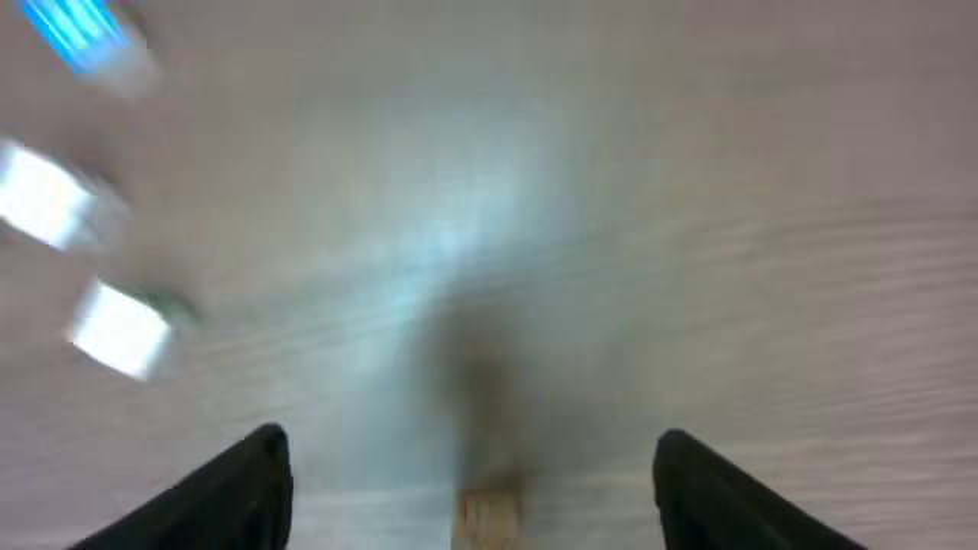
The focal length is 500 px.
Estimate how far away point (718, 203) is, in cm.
26.6
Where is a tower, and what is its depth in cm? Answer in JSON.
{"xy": [489, 518], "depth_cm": 23.3}
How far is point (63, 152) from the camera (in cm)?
25.9
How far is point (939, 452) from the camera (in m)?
0.26
